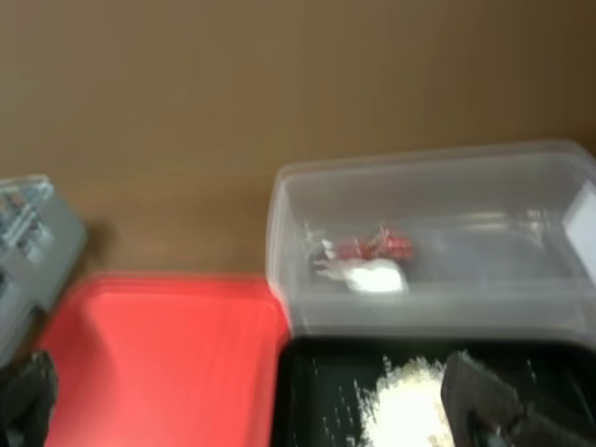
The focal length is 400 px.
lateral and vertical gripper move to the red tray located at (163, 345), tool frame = 3.9 inches left, 9.6 inches down
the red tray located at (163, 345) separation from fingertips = 15.3 inches
